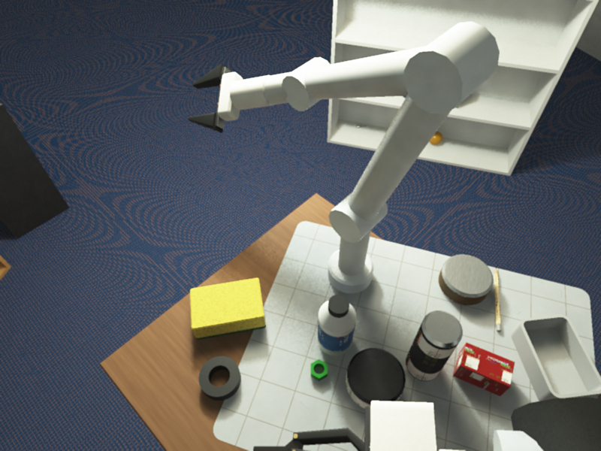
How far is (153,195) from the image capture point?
2.013 meters

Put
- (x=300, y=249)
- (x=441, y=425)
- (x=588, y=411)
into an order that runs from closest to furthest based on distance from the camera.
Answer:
(x=588, y=411)
(x=441, y=425)
(x=300, y=249)

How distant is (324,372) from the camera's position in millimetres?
674

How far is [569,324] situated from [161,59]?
263.8cm

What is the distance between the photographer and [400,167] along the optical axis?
515 mm

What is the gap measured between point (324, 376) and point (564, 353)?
0.377 m

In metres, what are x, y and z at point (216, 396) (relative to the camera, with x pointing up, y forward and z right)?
(-0.248, 0.648, -0.122)

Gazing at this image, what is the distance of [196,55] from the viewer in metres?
2.719

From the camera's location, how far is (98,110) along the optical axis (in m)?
2.399

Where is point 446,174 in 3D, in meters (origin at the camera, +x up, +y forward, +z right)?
(0.235, 2.069, 0.677)

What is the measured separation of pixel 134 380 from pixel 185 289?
1.042 metres

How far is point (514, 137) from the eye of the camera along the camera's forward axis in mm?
2082

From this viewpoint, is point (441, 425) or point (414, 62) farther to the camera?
point (441, 425)

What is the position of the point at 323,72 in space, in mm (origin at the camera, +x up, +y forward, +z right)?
(209, 610, 31)

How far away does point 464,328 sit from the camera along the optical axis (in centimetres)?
73.0

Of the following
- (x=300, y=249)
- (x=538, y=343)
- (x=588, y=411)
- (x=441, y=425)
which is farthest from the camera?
(x=300, y=249)

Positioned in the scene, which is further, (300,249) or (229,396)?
(300,249)

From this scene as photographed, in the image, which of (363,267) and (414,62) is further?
(363,267)

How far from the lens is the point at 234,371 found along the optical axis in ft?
2.200

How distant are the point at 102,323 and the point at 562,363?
1.471 meters

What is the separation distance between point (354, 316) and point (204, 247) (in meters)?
1.271

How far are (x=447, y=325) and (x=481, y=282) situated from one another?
0.191 metres

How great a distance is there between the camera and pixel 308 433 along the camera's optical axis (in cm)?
45.1
